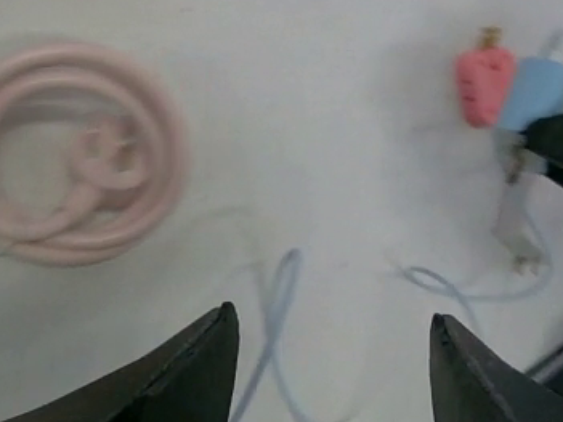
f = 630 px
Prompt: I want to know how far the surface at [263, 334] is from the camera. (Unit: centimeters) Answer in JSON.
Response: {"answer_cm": 33.5}

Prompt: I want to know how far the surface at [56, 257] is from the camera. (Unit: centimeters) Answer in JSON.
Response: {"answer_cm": 25.8}

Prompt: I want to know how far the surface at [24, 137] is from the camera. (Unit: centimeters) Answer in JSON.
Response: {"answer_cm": 26.6}

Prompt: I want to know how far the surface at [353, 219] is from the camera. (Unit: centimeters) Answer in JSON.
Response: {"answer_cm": 38.5}

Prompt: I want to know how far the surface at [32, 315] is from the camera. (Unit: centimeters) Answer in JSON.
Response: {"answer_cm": 26.3}

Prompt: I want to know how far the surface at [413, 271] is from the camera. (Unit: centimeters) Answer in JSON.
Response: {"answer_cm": 41.8}

